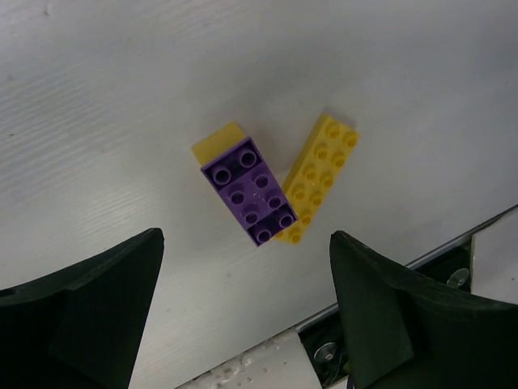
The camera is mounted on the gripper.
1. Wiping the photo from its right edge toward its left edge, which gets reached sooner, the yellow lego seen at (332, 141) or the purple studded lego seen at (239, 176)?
the yellow lego
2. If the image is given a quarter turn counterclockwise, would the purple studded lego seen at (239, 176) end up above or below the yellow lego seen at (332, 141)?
below
